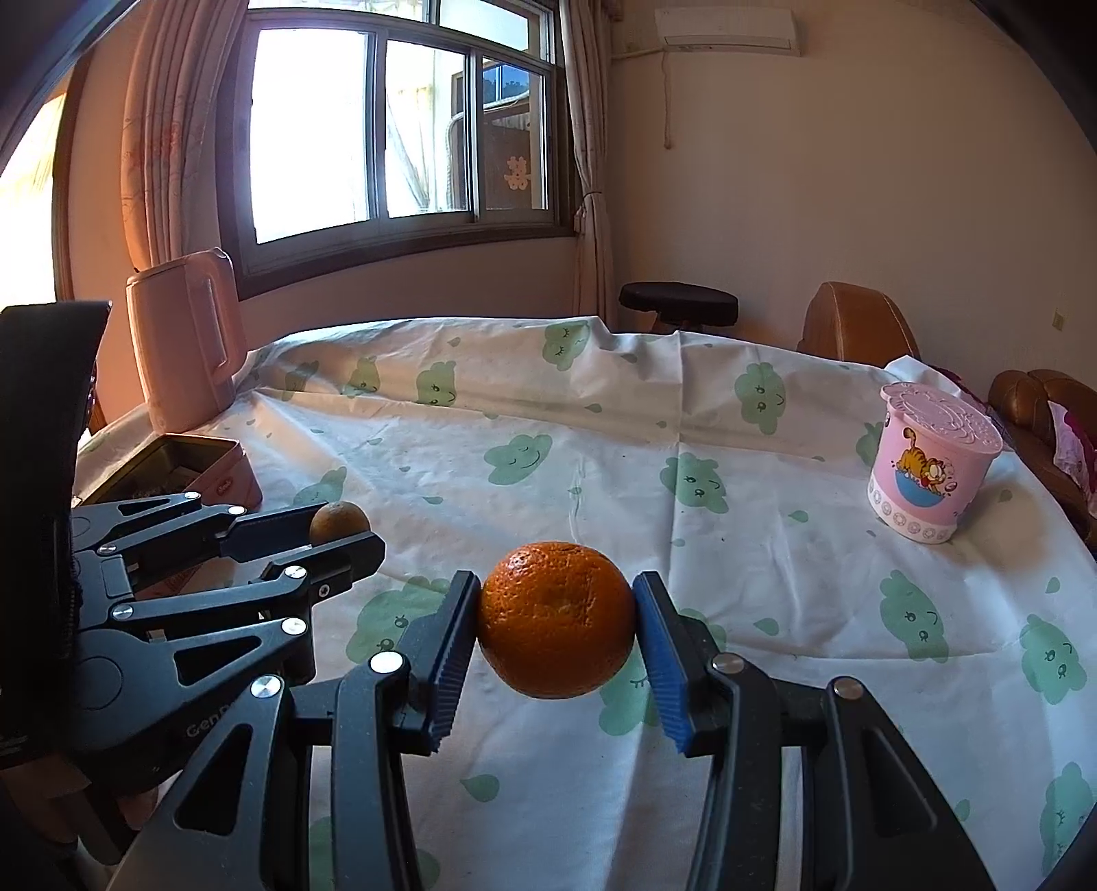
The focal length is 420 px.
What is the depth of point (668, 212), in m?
2.003
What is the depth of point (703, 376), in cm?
32.1
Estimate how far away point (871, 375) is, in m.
0.301
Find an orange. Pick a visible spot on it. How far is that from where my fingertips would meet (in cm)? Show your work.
Where the fingertips would meet: at (556, 587), depth: about 12.9 cm
Orange: at (557, 617), depth: about 9.9 cm
Forward = object depth - fingertip depth = 9.9 - 12.9 = -3.0 cm
Right of the fingertips: about 0.0 cm
Down from the fingertips: about -0.1 cm
Total distance = sqrt(forward^2 + right^2 + down^2) = sqrt((-3.0)^2 + 0.0^2 + (-0.1)^2) = 3.0 cm
